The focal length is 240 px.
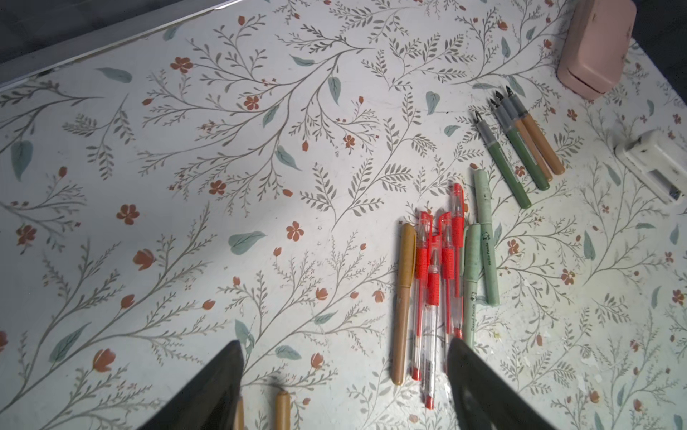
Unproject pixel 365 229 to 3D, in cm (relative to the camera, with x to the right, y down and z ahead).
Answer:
(2.3, 1.3, 24.2)

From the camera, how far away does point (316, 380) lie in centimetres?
20.9

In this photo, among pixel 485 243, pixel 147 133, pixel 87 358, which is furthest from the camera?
pixel 485 243

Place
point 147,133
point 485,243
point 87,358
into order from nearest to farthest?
point 87,358
point 147,133
point 485,243

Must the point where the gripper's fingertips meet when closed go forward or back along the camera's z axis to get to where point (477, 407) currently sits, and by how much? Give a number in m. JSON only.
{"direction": "back", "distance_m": 0.019}

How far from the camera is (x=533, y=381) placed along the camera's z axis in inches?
9.64

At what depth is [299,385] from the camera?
0.206 metres

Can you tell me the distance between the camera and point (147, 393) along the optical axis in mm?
186

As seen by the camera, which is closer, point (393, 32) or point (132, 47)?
point (132, 47)

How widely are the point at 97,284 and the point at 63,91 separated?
6.50 inches

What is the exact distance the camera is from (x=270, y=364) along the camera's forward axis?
0.671 ft

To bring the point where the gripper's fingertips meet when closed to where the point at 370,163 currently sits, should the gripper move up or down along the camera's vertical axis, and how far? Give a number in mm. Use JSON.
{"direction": "up", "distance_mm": 101}

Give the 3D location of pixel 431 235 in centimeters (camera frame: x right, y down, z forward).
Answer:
(8.8, 1.9, 24.2)

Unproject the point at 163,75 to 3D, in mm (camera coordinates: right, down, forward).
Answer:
(-175, -127, 234)

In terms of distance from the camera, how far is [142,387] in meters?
0.186

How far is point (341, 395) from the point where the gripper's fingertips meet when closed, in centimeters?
15.0

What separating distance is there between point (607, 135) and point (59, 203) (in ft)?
2.031

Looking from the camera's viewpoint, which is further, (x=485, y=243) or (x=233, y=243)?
(x=485, y=243)

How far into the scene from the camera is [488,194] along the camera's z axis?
0.264 meters

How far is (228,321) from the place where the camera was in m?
0.205

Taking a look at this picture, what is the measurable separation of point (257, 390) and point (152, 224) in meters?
0.159

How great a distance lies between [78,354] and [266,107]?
245 mm

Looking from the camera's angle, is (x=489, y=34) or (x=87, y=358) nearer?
(x=87, y=358)

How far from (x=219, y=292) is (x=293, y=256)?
68mm

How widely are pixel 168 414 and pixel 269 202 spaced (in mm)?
180

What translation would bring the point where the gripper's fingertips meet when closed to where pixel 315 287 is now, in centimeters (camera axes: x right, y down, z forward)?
(-2.6, 1.2, 12.8)

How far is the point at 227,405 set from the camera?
0.083 m
